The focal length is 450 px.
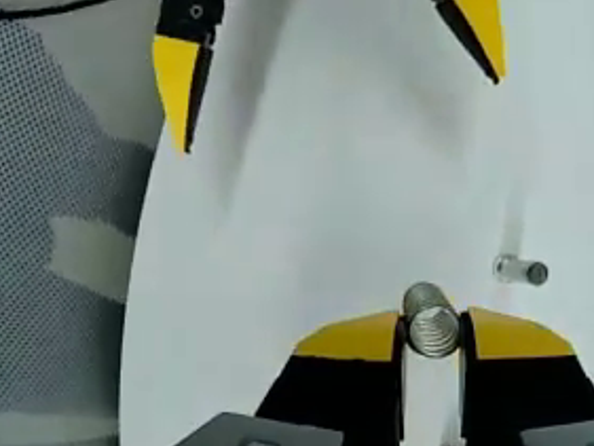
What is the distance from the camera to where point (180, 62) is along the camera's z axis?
0.167 metres

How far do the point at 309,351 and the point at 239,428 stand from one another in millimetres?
30

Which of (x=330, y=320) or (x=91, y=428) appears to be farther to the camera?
(x=91, y=428)

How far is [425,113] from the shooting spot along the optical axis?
24.7 centimetres

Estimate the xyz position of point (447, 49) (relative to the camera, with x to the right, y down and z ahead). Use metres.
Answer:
(0.090, -0.105, 0.246)

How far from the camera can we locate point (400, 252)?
0.245 metres

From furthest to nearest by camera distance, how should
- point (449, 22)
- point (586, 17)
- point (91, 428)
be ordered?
point (91, 428), point (586, 17), point (449, 22)

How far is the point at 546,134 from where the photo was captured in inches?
9.08

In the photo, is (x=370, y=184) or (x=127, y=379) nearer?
(x=370, y=184)

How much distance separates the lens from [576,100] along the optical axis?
0.227 meters

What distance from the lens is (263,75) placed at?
0.885 ft

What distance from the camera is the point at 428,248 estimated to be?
0.242 meters

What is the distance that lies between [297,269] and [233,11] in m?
0.173

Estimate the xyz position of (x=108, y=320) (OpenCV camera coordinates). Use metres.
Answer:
(-0.139, 0.075, 0.302)

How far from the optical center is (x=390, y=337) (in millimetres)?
101

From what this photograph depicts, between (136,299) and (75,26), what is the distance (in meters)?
0.171

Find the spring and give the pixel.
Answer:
[432,320]

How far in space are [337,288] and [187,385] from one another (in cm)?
11.7
